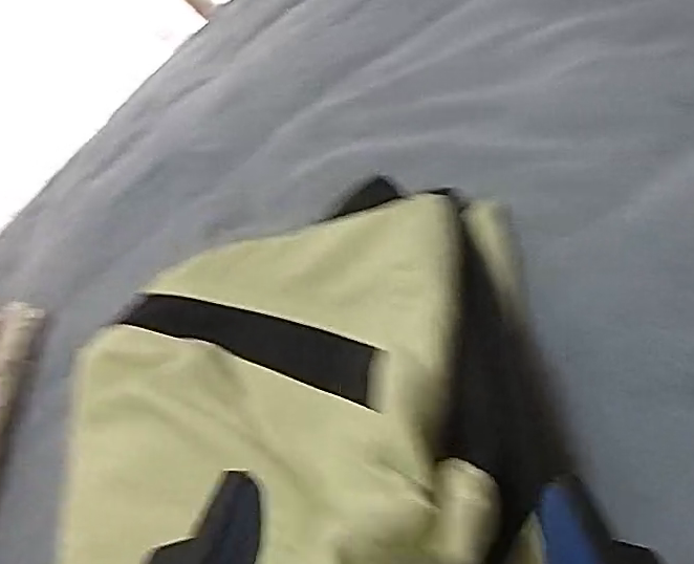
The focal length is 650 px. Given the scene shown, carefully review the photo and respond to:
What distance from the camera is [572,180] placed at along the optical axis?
13.21 inches

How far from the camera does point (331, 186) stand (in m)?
0.486

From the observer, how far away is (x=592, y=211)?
1.034 ft

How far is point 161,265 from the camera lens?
1.959ft

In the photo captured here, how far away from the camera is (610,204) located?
12.19 inches

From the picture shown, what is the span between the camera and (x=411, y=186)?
16.67 inches

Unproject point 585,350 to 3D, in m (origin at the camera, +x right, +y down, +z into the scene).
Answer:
(0.105, 0.029, 0.269)

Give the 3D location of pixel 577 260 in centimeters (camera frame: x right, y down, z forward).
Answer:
(11.2, -1.2, 30.3)

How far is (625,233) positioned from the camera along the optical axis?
294mm

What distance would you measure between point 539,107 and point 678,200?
137 millimetres

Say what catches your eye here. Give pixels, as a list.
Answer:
- green garment [291,483]

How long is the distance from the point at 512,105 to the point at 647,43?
0.102 metres

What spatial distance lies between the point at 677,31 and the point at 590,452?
281 mm

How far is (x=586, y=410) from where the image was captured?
0.251 m
